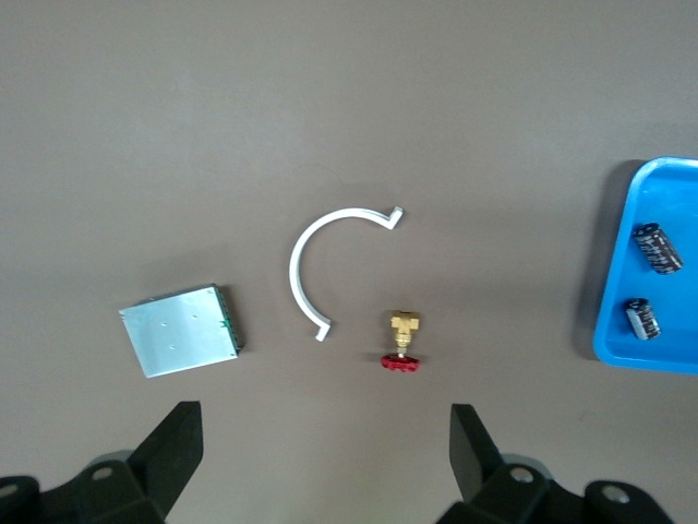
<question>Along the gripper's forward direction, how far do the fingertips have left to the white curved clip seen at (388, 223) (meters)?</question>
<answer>About 0.360m.</answer>
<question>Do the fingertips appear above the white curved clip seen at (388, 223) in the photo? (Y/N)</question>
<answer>N.</answer>
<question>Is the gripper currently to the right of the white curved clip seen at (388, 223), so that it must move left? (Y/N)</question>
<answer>N</answer>
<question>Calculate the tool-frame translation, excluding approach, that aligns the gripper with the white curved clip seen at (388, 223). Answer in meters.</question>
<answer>Right: 0.054m, up: 0.084m.</answer>
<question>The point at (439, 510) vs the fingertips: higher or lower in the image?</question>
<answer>Lower.</answer>
